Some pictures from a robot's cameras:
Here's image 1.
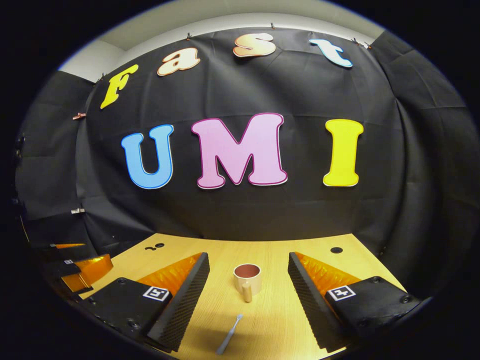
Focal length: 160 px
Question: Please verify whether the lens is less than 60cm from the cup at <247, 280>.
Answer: Yes

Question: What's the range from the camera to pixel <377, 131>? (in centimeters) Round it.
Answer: 47

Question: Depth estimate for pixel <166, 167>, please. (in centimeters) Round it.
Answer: 64

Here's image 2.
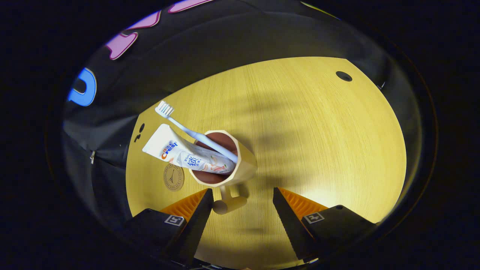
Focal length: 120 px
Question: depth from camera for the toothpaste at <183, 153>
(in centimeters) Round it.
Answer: 11

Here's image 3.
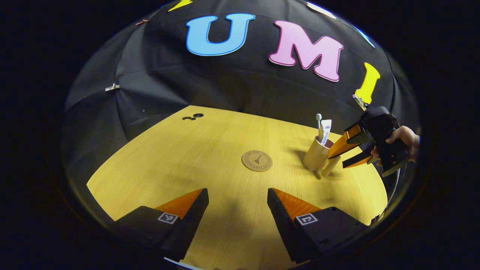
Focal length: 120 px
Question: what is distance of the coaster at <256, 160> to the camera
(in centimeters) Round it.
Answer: 33

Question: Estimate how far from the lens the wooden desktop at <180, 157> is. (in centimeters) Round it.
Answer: 29

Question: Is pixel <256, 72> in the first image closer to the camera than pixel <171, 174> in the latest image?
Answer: No

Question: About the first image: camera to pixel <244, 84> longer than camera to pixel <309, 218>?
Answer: No

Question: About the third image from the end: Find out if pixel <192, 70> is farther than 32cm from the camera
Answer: Yes

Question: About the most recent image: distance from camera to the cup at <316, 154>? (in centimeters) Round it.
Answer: 29

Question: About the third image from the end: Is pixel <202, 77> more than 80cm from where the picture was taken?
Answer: No

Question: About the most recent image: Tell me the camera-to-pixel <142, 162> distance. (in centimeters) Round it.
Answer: 24

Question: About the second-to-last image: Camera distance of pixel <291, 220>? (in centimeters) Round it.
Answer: 8

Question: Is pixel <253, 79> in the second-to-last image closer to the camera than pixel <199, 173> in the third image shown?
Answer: No

